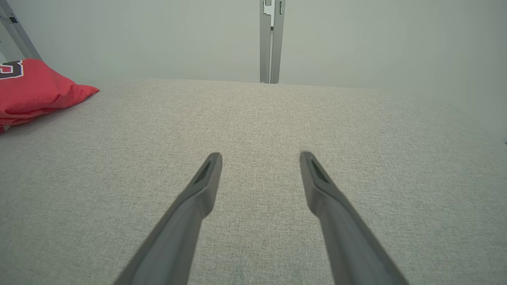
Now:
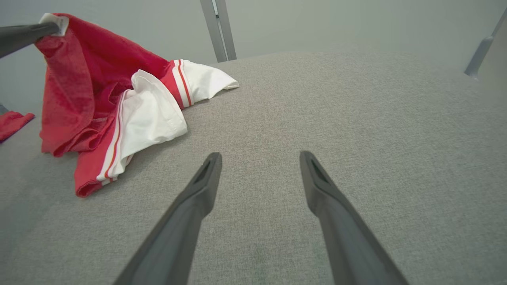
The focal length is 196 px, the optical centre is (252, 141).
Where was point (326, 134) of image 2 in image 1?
[380, 199]
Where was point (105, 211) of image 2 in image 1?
[143, 224]
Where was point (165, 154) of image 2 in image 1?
hidden
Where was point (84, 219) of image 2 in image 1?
[120, 227]
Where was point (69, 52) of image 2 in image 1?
moved
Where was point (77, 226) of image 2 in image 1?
[112, 233]
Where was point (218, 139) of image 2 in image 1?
[266, 175]
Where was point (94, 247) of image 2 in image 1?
[126, 263]
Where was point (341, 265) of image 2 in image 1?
on the gripper
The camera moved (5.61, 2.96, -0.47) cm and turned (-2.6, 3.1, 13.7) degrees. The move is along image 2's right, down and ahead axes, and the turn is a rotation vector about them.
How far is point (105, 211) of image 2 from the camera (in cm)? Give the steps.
Match in image 1: (143, 224)
Lens distortion: small
Corrected for the turn = (143, 224) rotated by (2.6, -3.1, -13.7) degrees = (154, 241)
Disparity in x = 154 - 105 = 49 px
Pixels from centre = 154 - 252 = -98 px
Depth = (focal length × move right - pixels from centre × move ahead) / disparity = (196 × 5.61 - (-98) × (-0.47)) / 49 = (1099.56 - 46.06) / 49 = 1053.5 / 49 = 21.5 cm
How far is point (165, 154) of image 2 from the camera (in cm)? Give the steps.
Match in image 1: hidden, so can't triangulate
Depth by eye ≈ 24.6 cm
